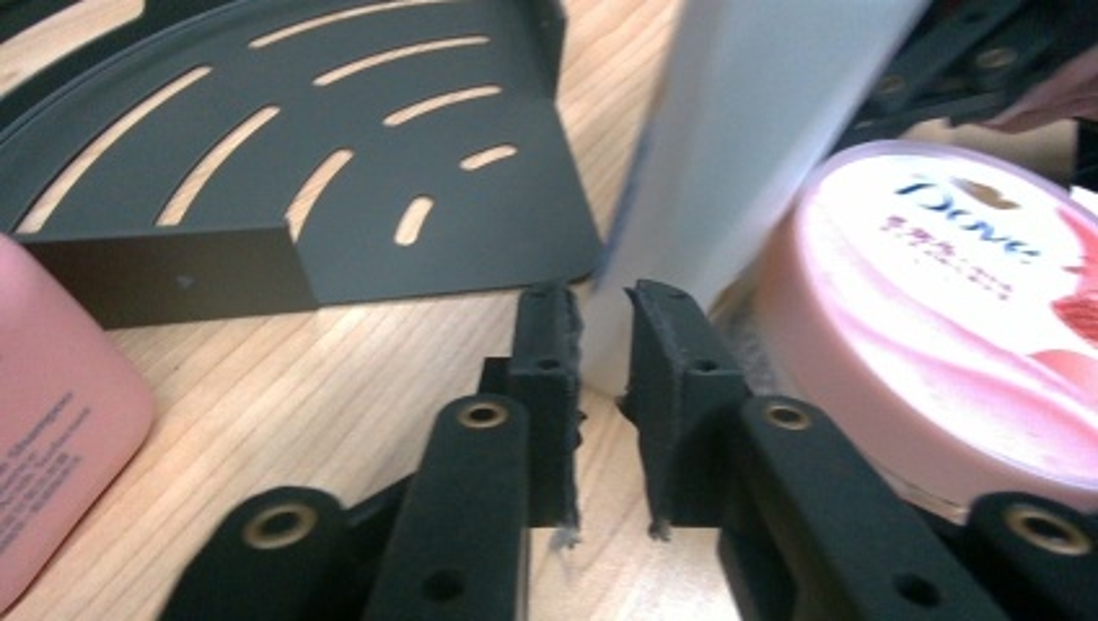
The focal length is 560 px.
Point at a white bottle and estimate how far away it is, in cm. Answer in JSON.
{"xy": [765, 130], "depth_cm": 10.8}
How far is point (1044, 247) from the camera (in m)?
0.137
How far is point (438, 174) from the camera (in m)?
0.223
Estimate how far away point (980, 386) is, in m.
0.111
